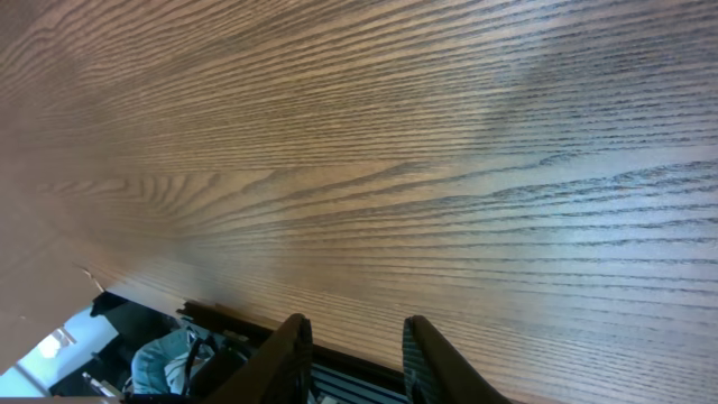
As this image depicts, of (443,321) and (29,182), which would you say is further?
(29,182)

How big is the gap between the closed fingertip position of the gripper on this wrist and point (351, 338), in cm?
25.9

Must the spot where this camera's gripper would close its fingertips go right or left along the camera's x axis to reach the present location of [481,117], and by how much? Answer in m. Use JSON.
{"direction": "right", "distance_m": 0.058}

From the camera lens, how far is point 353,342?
1.113 ft

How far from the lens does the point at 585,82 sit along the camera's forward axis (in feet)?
0.457

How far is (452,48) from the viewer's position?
0.517ft

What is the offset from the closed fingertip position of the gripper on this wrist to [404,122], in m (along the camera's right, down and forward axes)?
(0.025, -0.075, 0.094)

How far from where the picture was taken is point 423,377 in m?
0.075

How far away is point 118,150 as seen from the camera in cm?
38.0

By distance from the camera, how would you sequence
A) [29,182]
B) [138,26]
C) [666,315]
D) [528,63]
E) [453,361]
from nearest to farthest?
[453,361] < [528,63] < [666,315] < [138,26] < [29,182]

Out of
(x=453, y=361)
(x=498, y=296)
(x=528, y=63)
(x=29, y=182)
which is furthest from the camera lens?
(x=29, y=182)

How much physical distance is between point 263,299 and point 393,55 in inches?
11.91

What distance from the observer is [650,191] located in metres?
0.147

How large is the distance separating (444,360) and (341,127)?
6.42 inches

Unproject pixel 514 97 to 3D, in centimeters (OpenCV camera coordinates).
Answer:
(6.8, -4.4, 15.5)

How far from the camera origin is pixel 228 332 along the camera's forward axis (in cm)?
44.3

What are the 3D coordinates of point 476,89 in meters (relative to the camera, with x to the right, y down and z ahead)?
(0.054, -0.050, 0.162)

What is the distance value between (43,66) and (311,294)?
1.174 feet

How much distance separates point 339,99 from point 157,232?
13.76 inches

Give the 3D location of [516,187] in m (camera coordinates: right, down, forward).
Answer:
(0.078, -0.006, 0.177)

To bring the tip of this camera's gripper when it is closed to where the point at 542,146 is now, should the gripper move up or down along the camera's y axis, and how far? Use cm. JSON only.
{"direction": "up", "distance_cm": 5.9}

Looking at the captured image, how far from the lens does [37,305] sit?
2.353 feet

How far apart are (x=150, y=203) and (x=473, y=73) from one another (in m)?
0.384

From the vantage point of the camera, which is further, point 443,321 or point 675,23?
point 443,321

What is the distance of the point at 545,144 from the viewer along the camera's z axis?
15.9 centimetres

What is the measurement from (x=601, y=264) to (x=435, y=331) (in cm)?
13.8
